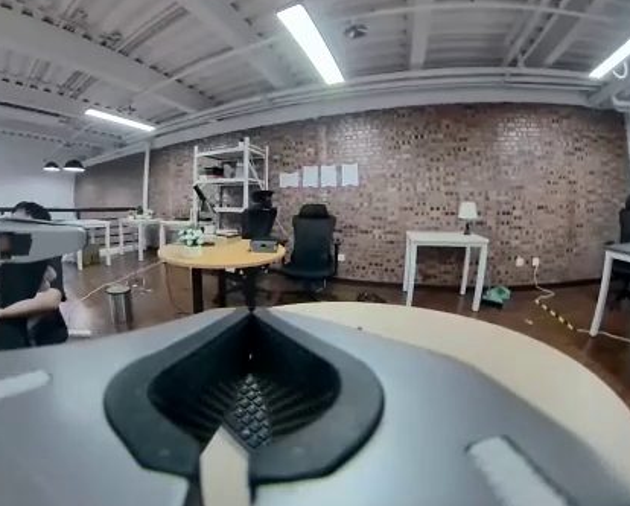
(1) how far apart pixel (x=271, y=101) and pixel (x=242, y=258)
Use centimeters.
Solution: 237cm
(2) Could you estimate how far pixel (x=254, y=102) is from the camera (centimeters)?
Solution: 261cm
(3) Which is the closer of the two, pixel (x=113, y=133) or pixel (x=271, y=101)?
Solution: Pixel (x=271, y=101)
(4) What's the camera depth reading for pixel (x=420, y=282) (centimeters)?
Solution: 298cm
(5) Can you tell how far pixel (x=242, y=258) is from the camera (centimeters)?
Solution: 143cm
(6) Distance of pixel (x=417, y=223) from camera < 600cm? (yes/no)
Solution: Yes
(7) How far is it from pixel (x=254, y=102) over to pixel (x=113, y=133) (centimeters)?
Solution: 363cm
